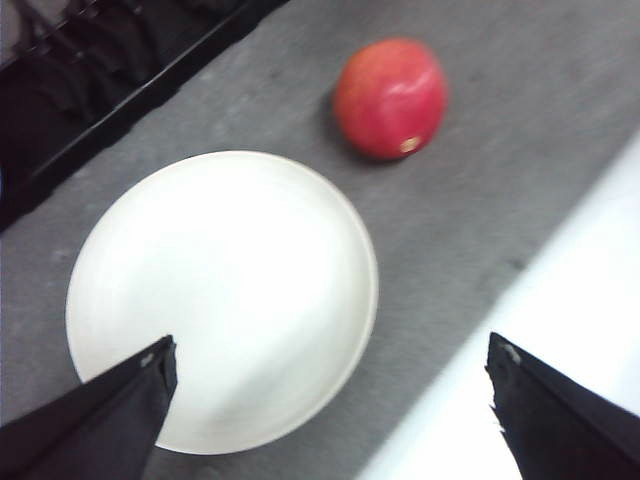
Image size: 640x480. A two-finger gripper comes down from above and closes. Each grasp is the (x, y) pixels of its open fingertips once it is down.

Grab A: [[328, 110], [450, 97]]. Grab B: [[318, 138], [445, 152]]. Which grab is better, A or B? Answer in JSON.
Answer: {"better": "A", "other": "slips"}

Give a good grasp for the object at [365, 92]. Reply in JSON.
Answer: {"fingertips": [[326, 97], [450, 113]]}

